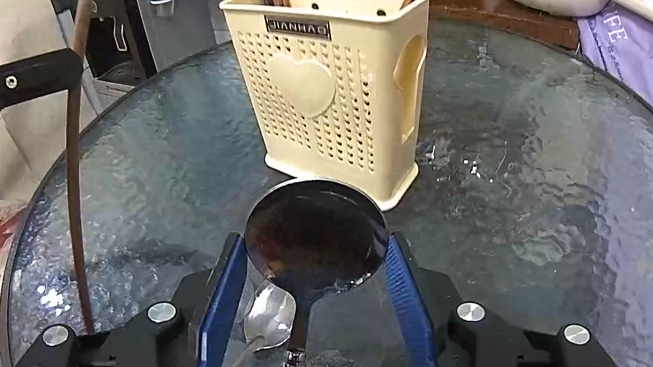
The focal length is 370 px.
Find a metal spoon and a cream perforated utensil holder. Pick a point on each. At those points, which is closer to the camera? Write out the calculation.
Metal spoon: at (268, 323), depth ≈ 21.0 cm
Cream perforated utensil holder: at (332, 69), depth ≈ 23.4 cm
Comparison: 21.0 < 23.4
Closer to the camera: metal spoon
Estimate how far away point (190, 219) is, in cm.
30.8
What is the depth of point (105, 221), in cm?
31.4
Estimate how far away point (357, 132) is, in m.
0.26
